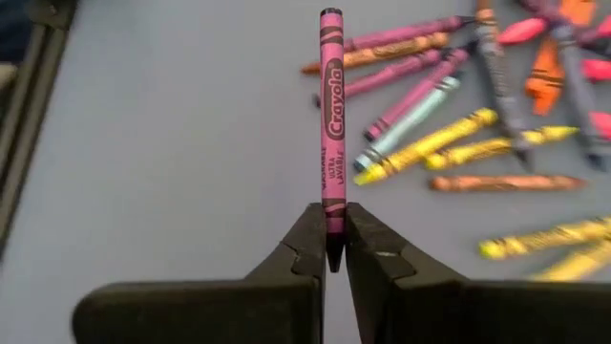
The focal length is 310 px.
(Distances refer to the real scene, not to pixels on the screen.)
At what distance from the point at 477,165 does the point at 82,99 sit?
0.811ft

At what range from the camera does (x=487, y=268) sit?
0.591 ft

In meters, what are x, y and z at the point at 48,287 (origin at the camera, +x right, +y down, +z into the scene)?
(-0.149, 0.068, 0.180)

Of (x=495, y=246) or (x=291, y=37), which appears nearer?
(x=495, y=246)

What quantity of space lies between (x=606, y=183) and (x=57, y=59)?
13.67 inches

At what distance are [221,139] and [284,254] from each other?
0.436ft

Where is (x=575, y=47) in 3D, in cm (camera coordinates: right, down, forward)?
(16.0, -7.3, 18.1)

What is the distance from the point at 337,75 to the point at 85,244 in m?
0.177

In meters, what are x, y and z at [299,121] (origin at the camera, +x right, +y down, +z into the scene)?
(-0.002, -0.030, 0.190)

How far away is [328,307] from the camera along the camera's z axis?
7.00 inches

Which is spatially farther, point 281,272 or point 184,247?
point 184,247

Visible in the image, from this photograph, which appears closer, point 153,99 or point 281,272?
point 281,272

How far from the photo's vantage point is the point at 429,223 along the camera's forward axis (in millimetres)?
183

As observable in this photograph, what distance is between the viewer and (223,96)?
0.192 m

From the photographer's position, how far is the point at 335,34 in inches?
4.31

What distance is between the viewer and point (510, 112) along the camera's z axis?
17.8cm

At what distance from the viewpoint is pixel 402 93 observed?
191mm

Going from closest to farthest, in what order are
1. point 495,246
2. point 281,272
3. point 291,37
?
1. point 281,272
2. point 495,246
3. point 291,37

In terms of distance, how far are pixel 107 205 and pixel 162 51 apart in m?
0.102

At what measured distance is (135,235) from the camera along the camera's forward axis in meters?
0.183

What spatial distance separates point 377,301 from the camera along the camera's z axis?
0.068 meters

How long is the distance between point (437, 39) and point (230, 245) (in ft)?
0.577

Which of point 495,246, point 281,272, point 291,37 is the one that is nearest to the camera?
point 281,272
